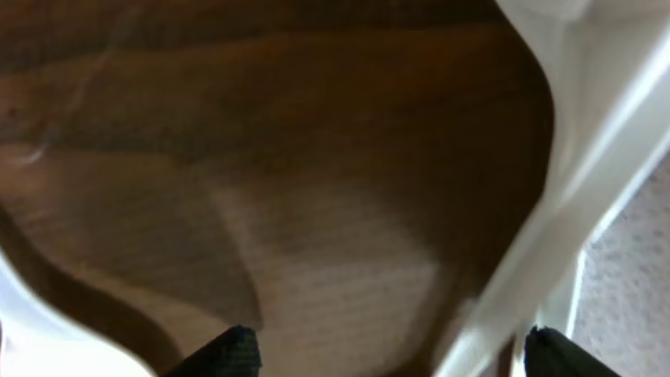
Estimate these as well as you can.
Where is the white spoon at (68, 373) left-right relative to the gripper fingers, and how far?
To line the gripper up with the white spoon at (68, 373), it needs to move 0.068 m left.

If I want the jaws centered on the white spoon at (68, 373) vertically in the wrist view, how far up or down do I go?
The up/down offset of the white spoon at (68, 373) from the tool axis, in the gripper's own frame, is 0.006 m down.

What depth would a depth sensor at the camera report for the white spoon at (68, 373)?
The white spoon at (68, 373) lies at roughly 0.097 m from the camera.

